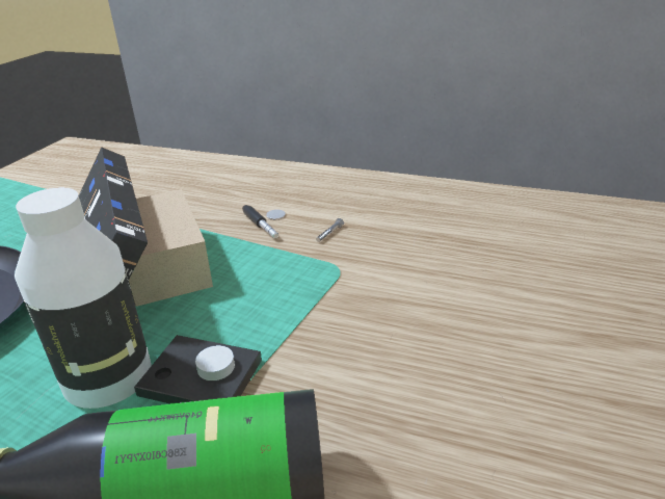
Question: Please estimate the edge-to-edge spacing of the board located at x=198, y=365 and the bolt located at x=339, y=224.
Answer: 5.9 in

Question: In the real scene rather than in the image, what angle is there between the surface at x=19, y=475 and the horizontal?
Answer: 40 deg

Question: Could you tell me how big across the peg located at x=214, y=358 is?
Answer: 0.9 in

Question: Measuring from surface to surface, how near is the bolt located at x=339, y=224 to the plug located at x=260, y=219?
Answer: 1.3 in

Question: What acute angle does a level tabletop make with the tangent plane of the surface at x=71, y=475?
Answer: 40 deg

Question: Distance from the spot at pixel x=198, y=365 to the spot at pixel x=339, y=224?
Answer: 8.4 in

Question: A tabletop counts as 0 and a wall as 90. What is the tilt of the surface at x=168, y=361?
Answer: 0 deg

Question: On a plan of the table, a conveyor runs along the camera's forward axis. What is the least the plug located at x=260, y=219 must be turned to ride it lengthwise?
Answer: 31 deg

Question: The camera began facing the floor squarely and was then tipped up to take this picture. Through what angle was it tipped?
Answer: 58 deg

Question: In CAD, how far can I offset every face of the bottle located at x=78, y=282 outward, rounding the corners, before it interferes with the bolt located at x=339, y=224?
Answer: 7.1 in

